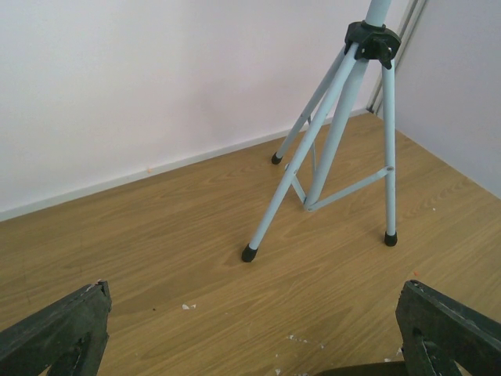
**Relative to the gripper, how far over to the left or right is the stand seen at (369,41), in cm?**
12.0 centimeters to the right

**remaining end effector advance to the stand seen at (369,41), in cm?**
27.0 centimeters

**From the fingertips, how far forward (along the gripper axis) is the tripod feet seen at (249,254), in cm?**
29.0 centimeters

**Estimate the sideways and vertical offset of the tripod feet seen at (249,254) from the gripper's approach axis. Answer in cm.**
0.1 centimeters to the left, 20.0 centimeters down

